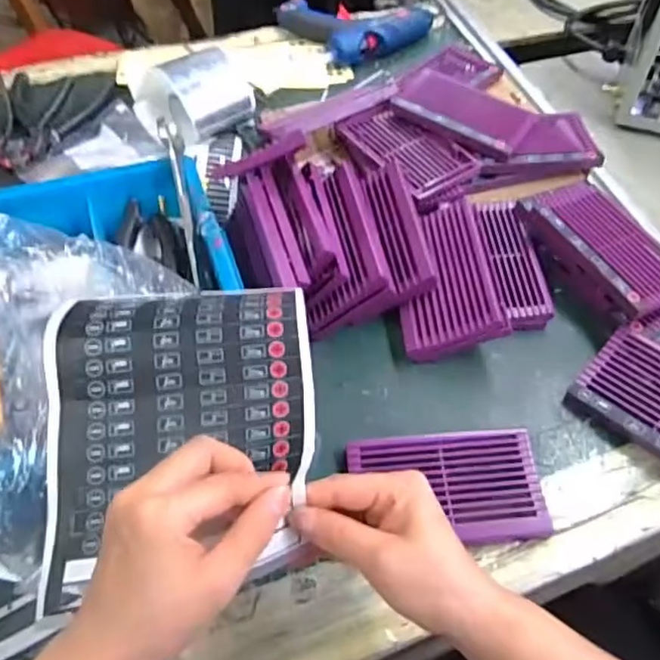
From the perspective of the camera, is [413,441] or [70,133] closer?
[413,441]

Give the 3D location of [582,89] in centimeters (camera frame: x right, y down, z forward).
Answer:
(35.3, -33.2, 78.6)

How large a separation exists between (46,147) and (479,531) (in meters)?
0.611

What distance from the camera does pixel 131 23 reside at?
216.8 centimetres

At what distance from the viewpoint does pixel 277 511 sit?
32.2 centimetres

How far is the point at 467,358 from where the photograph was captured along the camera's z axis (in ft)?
1.721

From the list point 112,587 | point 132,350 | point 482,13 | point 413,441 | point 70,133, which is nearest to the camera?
point 112,587

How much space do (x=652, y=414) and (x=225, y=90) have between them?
561 mm

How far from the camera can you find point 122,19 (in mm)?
2160

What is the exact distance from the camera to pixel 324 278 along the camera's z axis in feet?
1.697

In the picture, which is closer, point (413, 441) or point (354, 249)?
point (413, 441)

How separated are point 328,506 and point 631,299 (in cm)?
34.3

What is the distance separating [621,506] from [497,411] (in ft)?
0.412

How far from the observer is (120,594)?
0.284 metres

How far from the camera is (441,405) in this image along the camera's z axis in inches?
20.48

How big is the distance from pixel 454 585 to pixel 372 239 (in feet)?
1.016

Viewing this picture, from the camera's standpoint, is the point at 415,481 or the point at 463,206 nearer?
the point at 415,481

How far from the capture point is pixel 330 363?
53.7 centimetres

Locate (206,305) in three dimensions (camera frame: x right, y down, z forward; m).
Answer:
(-0.084, -0.017, 0.428)

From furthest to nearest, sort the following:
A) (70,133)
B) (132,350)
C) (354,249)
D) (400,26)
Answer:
1. (400,26)
2. (70,133)
3. (354,249)
4. (132,350)

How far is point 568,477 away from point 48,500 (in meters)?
0.377

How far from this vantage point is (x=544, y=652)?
0.972ft

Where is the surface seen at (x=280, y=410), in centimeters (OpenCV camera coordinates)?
(-3.0, 5.3, 39.5)
